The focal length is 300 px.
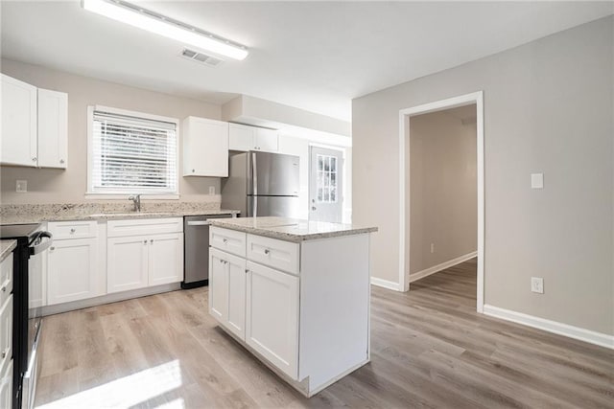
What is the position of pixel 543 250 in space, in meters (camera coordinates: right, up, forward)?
(1.92, -0.37, 2.45)

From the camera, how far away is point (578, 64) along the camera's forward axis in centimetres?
228

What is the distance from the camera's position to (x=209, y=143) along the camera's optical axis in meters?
3.98

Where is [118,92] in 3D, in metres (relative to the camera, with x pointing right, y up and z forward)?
(-2.19, 1.30, 3.51)

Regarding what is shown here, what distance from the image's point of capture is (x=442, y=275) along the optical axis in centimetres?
412

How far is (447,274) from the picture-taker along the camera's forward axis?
417 centimetres

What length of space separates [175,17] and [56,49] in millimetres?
1329

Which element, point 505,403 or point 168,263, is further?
point 168,263

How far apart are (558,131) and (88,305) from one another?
4.41 m

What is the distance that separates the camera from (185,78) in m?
3.36

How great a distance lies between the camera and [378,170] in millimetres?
3637

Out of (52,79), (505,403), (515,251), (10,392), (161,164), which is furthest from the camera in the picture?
(161,164)

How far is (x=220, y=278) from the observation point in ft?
7.48

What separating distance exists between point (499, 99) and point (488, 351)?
209 cm

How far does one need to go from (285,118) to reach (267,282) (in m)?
3.05

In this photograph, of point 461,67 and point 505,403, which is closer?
point 505,403

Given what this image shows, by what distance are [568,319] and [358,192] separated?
2300mm

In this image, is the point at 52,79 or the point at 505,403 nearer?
the point at 505,403

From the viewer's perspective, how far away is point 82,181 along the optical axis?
330 cm

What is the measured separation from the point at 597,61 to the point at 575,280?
163 cm

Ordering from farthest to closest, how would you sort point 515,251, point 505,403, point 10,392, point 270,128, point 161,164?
point 270,128 > point 161,164 > point 515,251 > point 505,403 > point 10,392

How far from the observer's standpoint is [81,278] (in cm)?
285

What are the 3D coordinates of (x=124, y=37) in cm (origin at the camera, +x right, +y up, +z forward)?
(-152, 139, 251)
